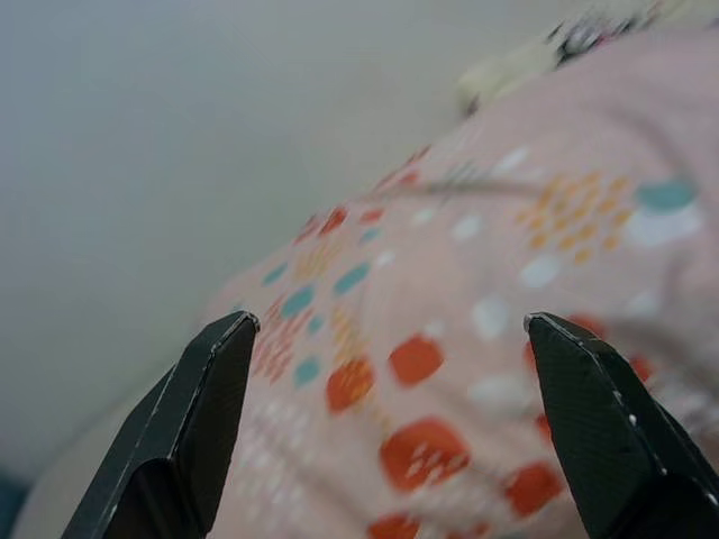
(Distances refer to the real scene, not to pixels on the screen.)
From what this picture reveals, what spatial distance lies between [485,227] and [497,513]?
0.169 meters

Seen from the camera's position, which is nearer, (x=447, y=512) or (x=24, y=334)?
(x=447, y=512)

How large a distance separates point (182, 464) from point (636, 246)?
0.247 meters

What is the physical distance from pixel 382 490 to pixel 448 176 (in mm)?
237

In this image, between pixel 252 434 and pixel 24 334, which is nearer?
pixel 252 434

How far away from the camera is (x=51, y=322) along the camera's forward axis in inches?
34.19

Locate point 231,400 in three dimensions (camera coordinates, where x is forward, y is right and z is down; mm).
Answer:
(92, -26, 27)

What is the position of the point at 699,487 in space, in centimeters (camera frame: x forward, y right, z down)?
(6.3, 4.6, 3.0)

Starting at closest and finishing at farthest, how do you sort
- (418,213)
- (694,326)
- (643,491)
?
(643,491) < (694,326) < (418,213)

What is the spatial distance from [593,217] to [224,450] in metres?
0.245

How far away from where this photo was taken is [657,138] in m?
0.276

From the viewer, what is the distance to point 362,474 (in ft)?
0.843

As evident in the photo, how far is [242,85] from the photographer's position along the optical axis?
2.747 feet

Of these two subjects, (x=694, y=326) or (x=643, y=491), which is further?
(x=694, y=326)

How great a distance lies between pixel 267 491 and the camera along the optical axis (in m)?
0.274

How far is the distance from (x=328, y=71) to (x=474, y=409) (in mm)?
783

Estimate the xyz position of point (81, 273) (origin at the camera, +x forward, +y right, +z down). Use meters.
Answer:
(0.857, -0.531, 0.010)

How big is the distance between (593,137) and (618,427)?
279mm

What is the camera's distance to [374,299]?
30.8cm

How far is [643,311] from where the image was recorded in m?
0.235

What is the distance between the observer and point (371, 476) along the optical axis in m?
0.256

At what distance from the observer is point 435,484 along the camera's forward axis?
0.252 meters

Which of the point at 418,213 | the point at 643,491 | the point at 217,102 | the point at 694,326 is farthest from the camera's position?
the point at 217,102
